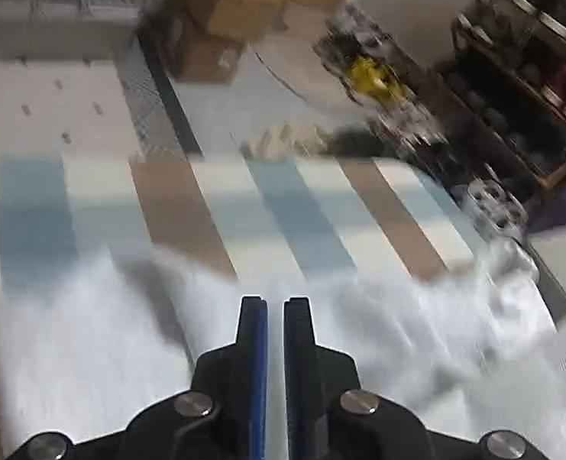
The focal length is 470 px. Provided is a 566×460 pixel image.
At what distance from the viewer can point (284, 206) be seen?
49.0 centimetres

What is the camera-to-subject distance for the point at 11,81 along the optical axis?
3.451 ft

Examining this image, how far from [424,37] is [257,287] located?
1884 mm

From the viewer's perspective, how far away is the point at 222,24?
118.5cm

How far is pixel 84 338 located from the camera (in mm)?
275

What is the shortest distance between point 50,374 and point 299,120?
1273 millimetres

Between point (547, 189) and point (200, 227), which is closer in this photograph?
point (200, 227)

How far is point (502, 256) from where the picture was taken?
0.478 metres

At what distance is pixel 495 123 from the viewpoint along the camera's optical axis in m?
1.458

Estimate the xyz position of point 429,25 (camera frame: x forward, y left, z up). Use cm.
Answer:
(189.2, -65.6, 89.2)

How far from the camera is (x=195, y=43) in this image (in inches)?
48.59

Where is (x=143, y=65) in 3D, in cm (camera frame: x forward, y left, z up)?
(130.9, 41.6, 48.6)

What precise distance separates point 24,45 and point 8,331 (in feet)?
3.617

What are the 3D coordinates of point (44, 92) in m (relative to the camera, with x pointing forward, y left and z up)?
(1.074, 0.612, 0.345)

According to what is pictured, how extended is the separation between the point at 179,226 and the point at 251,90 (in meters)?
1.116

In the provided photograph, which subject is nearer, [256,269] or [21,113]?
[256,269]

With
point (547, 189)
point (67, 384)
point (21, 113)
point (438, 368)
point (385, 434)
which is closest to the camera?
point (385, 434)

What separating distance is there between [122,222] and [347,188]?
0.891 ft

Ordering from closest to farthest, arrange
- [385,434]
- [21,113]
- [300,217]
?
[385,434], [300,217], [21,113]

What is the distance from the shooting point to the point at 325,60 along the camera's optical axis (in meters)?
1.780

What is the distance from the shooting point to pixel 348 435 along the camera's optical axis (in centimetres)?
7.4

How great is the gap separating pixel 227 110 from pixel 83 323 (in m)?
1.116

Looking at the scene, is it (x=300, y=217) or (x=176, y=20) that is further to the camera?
(x=176, y=20)
